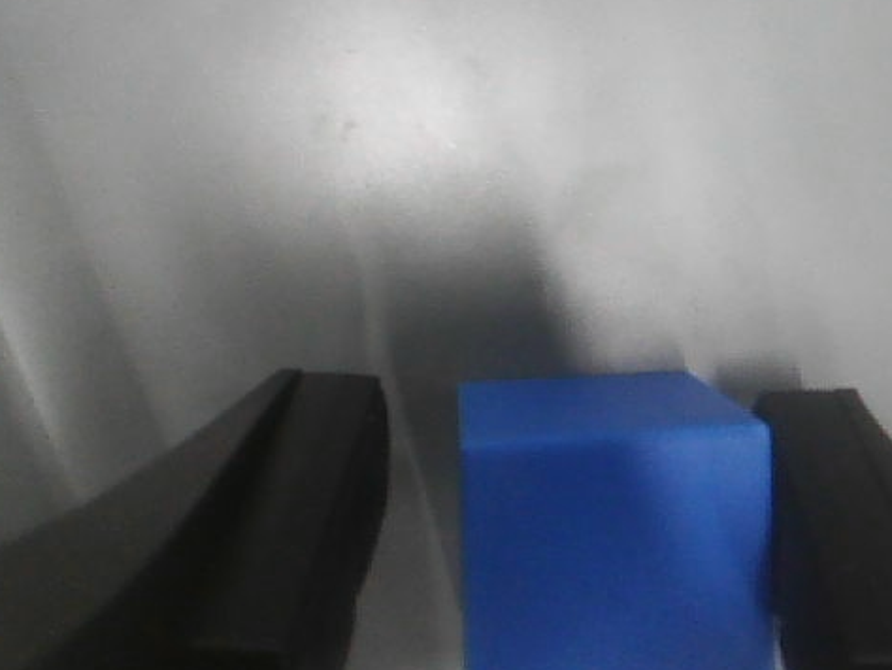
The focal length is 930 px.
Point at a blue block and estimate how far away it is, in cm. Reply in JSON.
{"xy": [617, 491], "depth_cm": 10.2}
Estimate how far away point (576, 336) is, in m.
0.14
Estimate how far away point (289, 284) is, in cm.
13.6
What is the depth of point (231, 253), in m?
0.14
